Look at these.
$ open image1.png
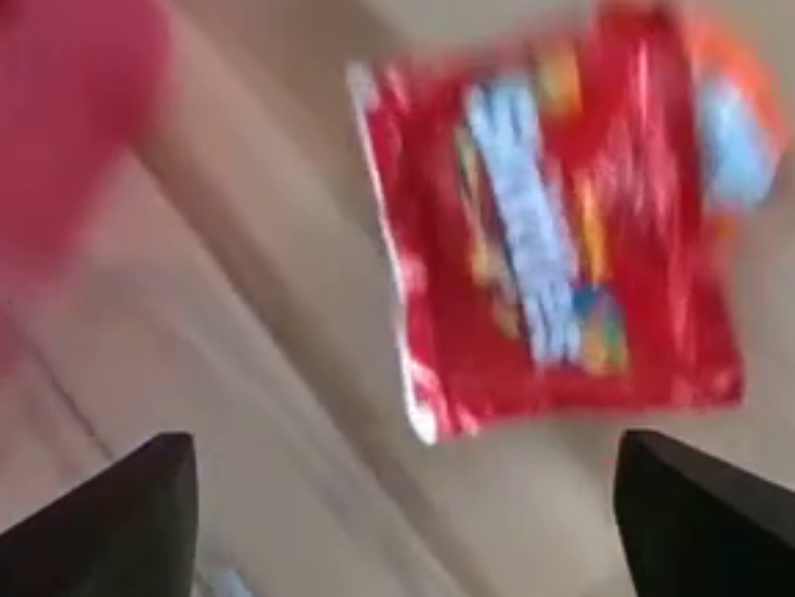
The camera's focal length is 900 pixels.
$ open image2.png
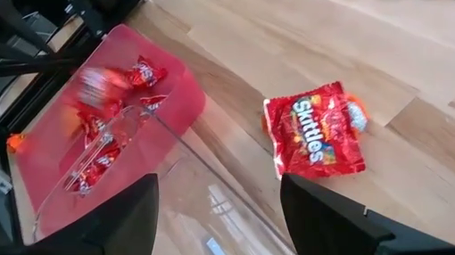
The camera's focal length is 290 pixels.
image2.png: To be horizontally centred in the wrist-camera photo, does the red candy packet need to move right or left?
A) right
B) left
B)
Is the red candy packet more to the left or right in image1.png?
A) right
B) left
A)
